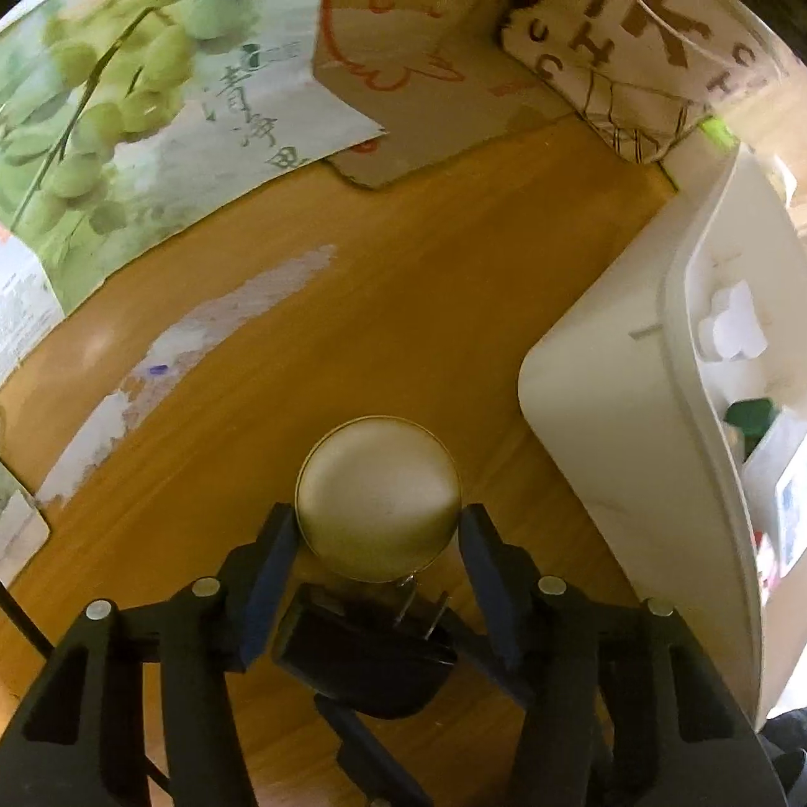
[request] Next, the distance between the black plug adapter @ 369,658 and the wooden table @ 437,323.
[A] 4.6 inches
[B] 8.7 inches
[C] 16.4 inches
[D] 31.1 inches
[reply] A
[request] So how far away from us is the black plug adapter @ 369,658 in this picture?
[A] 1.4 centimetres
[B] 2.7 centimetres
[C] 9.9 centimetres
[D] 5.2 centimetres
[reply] C
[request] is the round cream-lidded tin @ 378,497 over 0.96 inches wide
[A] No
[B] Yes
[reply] B
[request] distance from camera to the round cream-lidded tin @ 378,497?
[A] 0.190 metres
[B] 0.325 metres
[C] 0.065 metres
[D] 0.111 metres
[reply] D
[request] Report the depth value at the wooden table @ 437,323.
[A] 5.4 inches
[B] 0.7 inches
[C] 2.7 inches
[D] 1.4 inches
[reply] A
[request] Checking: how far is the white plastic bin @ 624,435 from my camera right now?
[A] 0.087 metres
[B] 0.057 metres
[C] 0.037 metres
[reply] A
